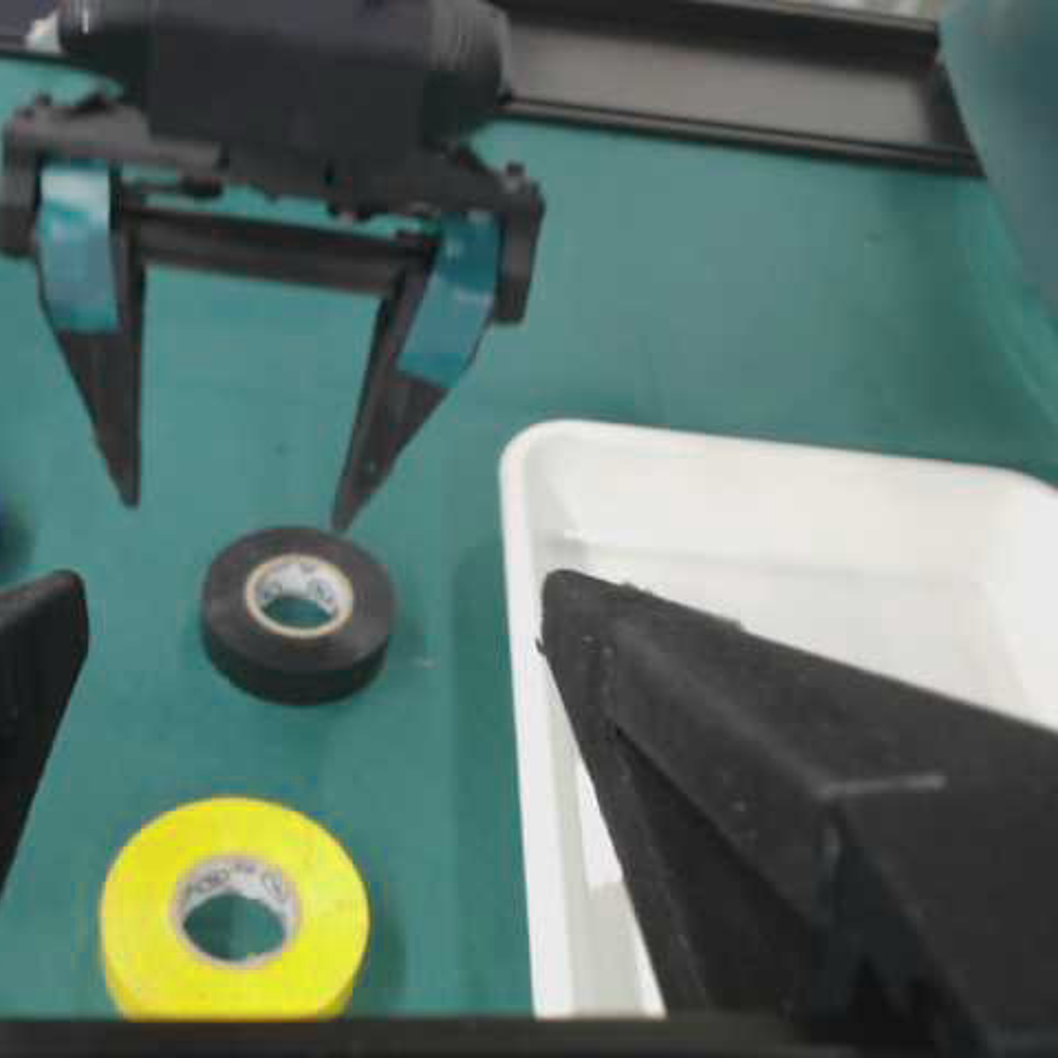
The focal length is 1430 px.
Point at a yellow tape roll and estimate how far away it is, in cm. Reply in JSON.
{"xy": [256, 849], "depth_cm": 40.3}
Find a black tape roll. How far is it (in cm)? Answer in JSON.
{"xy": [276, 651], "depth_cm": 45.4}
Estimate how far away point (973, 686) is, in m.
0.509
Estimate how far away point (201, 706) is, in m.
0.458
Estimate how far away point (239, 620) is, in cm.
46.2
